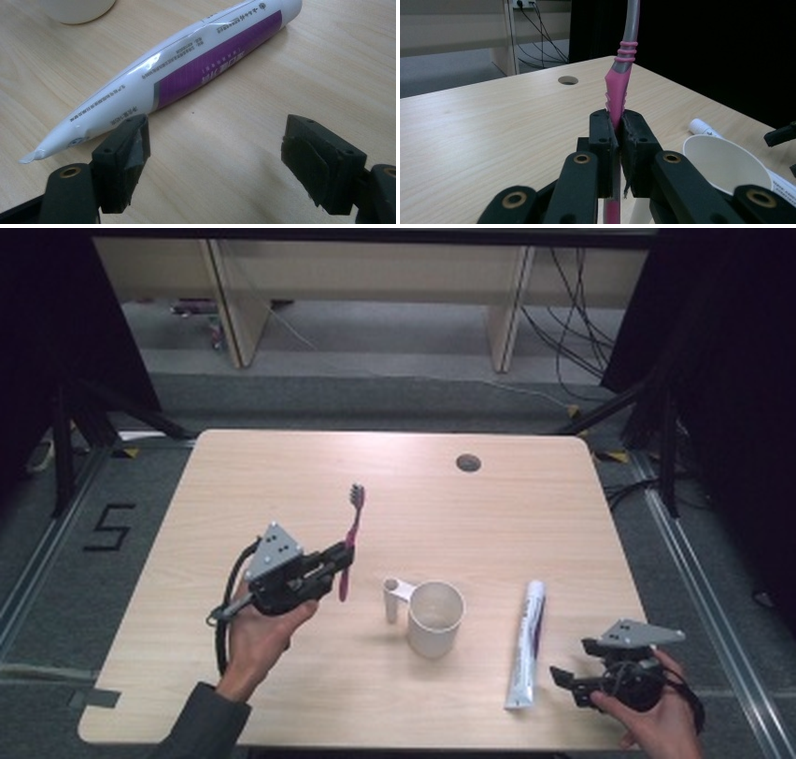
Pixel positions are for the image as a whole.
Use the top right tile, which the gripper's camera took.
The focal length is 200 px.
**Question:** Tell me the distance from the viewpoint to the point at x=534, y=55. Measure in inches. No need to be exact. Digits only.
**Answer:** 85

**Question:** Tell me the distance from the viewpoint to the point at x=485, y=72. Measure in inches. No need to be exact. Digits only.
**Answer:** 75

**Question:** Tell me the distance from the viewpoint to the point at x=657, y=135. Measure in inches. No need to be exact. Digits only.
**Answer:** 14

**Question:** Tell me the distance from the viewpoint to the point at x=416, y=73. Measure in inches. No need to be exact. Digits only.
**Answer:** 68

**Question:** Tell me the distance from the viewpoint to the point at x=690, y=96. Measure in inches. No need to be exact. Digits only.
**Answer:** 20

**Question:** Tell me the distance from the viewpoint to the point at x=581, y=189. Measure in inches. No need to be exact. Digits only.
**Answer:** 2

